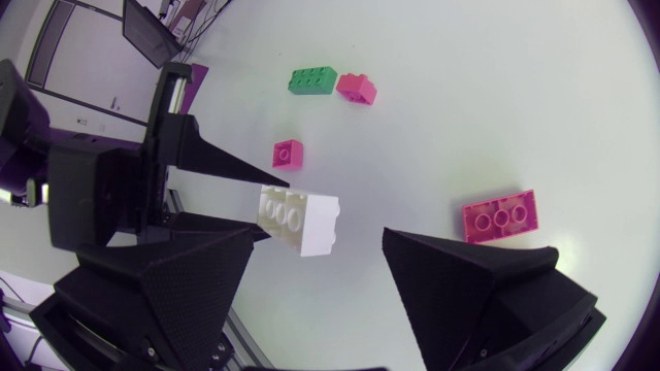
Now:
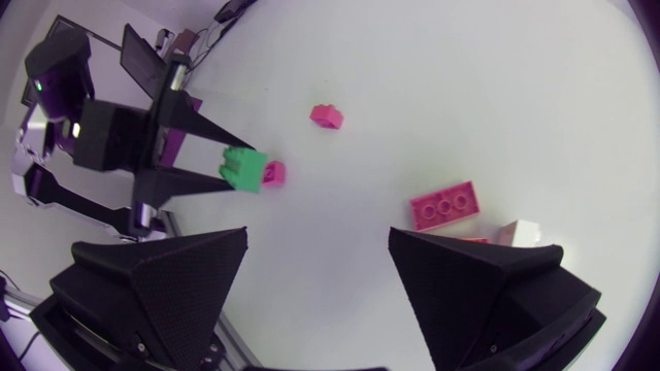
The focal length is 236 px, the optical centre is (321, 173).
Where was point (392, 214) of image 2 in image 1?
[436, 219]
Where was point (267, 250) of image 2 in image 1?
[281, 245]
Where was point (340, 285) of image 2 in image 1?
[367, 295]
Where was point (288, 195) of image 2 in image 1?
[306, 181]
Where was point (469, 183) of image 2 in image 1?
[530, 194]
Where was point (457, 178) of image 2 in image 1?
[514, 184]
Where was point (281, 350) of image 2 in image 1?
[293, 354]
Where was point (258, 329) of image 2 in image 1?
[269, 329]
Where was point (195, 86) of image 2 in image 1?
[201, 52]
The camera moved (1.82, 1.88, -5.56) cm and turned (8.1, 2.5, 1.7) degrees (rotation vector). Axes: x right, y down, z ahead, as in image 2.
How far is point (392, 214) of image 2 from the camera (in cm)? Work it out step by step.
Match in image 1: (436, 219)
Lens distortion: too large to triangulate
Estimated depth ~ 23.8 cm
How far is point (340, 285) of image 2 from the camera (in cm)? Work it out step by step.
Match in image 1: (367, 295)
Lens distortion: too large to triangulate
Estimated depth ~ 24.3 cm
